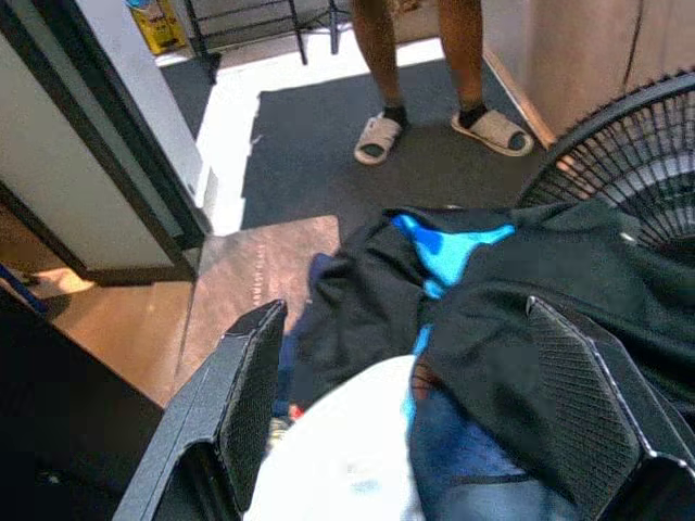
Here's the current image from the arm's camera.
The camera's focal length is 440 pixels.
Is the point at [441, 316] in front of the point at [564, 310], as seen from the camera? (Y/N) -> N
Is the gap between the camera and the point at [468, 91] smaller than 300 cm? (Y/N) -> Y
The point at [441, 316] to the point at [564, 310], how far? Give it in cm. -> Roughly 10.8 cm.
